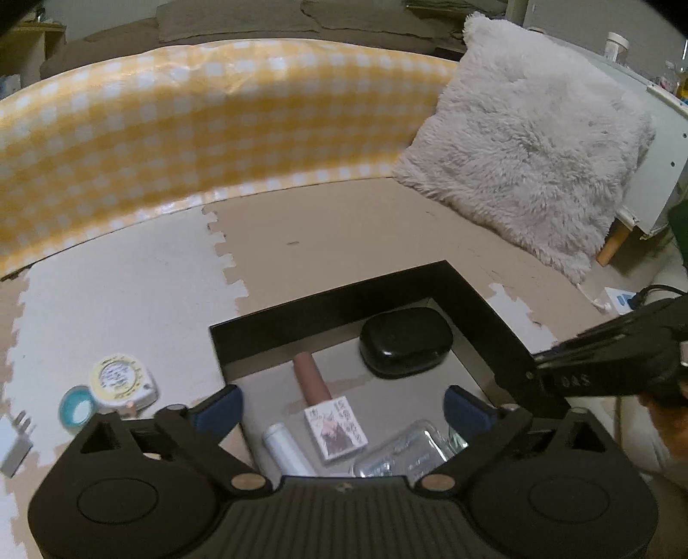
nearer of the shaggy grey-white cushion seen at column 524, row 159 and the surface at column 617, row 285: The shaggy grey-white cushion seen at column 524, row 159.
lens-to-yellow-and-white gingham barrier seen at column 171, row 129 distance: 11.3 inches.
closer one (the surface at column 147, row 155, the surface at column 417, row 57): The surface at column 147, row 155.
the surface at column 273, row 314 depth (from camera): 8.3 inches.
